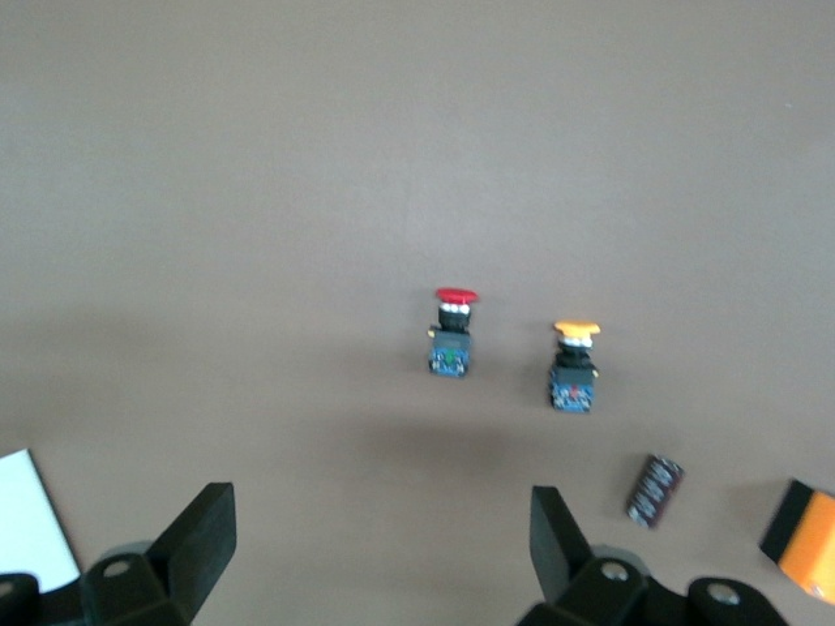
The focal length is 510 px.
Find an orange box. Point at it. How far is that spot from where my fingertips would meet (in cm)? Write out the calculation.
Where the fingertips would meet: pixel (387, 498), depth ≈ 16.4 cm
Orange box: pixel (808, 537), depth ≈ 43.3 cm
Forward = object depth − fingertip depth = 43.3 − 16.4 = 26.9 cm
Right of the fingertips ≈ 34.5 cm
Down from the fingertips ≈ 13.3 cm
Distance = √(forward² + right² + down²) = √(26.9² + 34.5² + 13.3²) = 45.7 cm
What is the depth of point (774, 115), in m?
0.44
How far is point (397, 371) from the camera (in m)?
0.49
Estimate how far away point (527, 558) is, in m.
0.49
